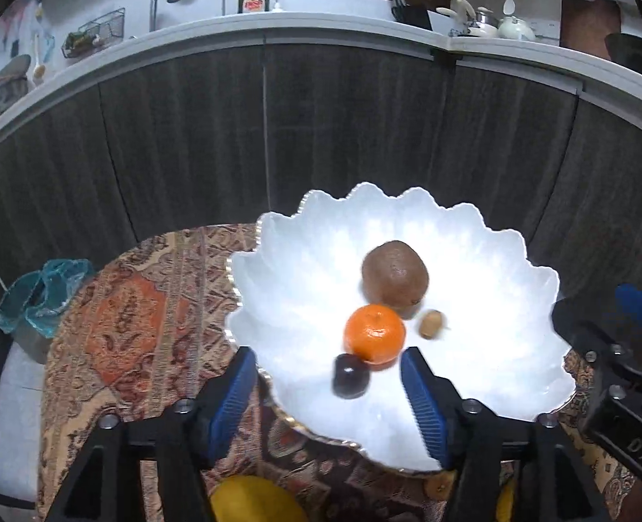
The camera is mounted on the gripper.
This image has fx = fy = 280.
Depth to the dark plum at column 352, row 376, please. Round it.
Its depth is about 17 cm.
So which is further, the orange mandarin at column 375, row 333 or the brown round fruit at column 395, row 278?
The brown round fruit is further.
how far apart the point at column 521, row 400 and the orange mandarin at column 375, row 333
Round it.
Roughly 13 cm in a straight line.
